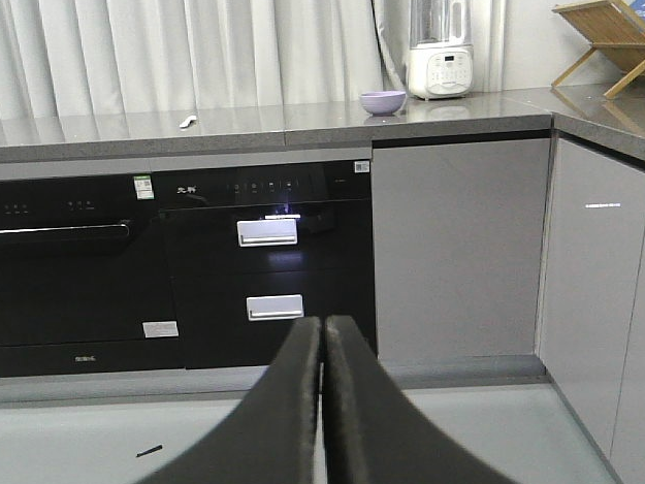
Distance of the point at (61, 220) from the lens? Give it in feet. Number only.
4.7
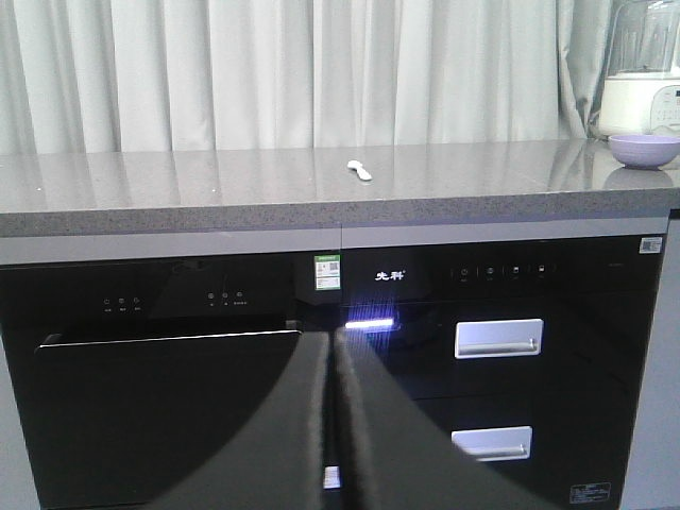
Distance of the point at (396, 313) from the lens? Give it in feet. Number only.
3.2
